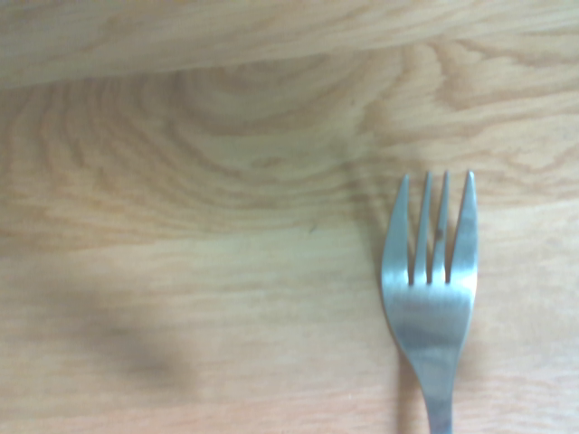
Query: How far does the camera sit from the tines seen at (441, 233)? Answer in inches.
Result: 6.9 in.
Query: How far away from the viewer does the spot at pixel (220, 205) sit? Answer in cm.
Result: The depth is 17.8 cm.
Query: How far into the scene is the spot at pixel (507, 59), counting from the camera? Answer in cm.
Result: Looks like 17.6 cm.
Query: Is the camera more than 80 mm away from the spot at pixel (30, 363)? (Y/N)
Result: Y
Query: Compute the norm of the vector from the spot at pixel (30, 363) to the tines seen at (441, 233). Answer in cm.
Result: Best guess: 13.9 cm.
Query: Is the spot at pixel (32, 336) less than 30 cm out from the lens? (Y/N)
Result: Y
